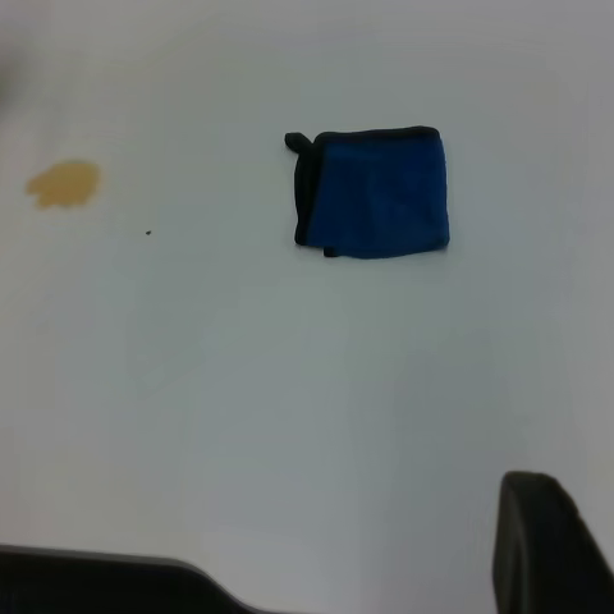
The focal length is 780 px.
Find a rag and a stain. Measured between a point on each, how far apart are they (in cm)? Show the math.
Rag: pixel (377, 189), depth ≈ 58.8 cm
Stain: pixel (63, 184), depth ≈ 61.6 cm
Difference across the image ≈ 24.5 cm
Depth difference = 61.6 - 58.8 = 2.8 cm
Straight-line distance = sqrt(difference across the image^2 + depth difference^2) = sqrt(24.5^2 + 2.8^2) = 24.7 cm
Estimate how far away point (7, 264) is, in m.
0.581
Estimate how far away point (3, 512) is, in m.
0.490
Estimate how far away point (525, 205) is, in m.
0.590
